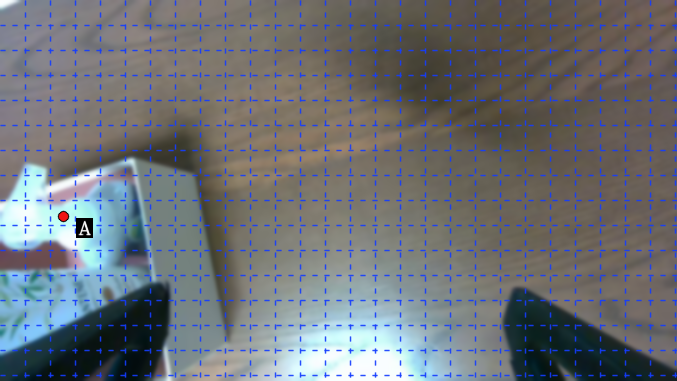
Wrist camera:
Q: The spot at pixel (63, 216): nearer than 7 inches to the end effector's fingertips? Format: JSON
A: {"estimate": false}
